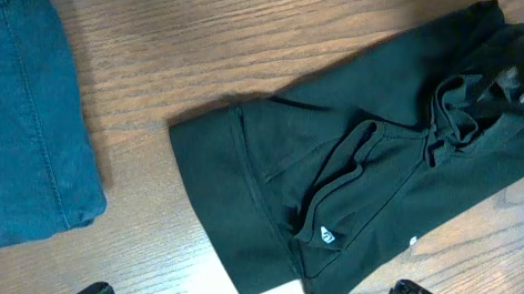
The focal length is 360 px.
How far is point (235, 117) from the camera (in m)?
0.352
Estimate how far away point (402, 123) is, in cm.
38.6
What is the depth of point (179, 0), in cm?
37.2
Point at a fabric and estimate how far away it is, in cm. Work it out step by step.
Location: (333, 166)
Edge pixels: (339, 66), (410, 242)
Size in the image = √((410 − 339)² + (242 − 66)²) = 190 px
Physical size ≈ 20.7 cm
Depth = focal length × physical size / size in the image = 360 × 20.7 / 190 = 39.2 cm
